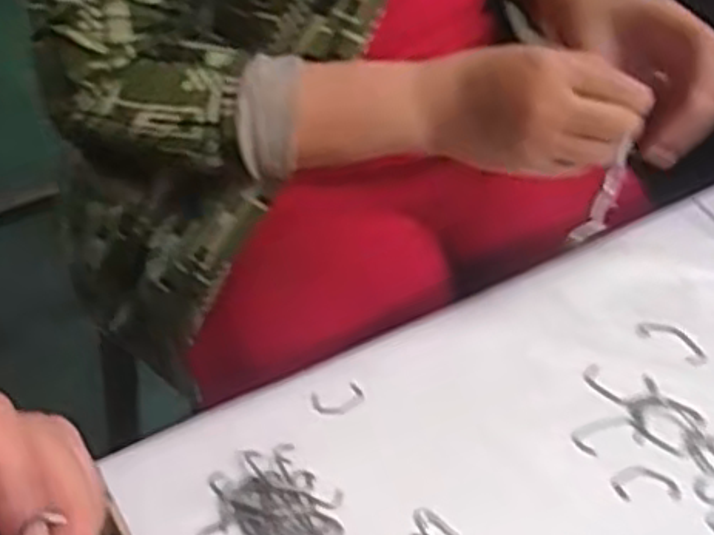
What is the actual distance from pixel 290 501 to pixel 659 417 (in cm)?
22.8

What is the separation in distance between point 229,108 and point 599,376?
28.1 centimetres

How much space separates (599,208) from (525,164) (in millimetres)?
111

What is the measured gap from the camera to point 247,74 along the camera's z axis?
0.565 meters

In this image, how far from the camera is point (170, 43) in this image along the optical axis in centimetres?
55.9

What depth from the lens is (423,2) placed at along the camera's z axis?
662 millimetres

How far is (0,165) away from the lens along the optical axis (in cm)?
182.5

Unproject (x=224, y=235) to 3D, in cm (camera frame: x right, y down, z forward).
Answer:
(-10.1, -2.4, 66.0)

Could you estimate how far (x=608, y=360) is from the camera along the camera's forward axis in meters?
0.579

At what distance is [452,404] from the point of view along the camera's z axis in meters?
0.542

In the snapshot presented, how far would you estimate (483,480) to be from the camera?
513mm

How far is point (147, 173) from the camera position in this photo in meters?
0.686

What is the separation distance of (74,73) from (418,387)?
0.958 feet

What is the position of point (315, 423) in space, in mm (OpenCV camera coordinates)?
(-26, 91, 520)

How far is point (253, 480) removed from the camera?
0.484m

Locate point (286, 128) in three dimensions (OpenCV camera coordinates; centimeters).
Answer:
(-4.7, -8.8, 56.4)
